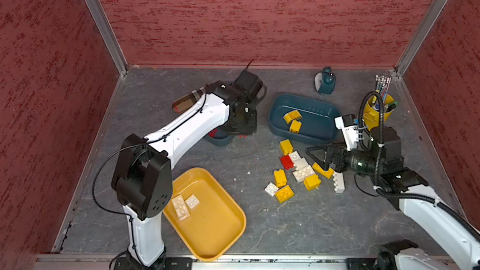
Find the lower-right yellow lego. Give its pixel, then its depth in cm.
(312, 181), 89.9 cm
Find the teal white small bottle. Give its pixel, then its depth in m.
(324, 81), 1.103 m
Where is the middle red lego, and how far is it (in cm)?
(286, 161), 96.4 cm
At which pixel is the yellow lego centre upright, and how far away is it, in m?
(280, 177), 0.907 m
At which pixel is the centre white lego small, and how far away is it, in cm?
(271, 188), 89.7 cm
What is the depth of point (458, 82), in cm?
94.7
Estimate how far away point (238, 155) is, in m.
0.980
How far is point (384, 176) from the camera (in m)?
0.634
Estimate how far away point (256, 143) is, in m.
1.012
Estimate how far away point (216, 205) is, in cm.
87.1
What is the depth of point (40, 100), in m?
0.787
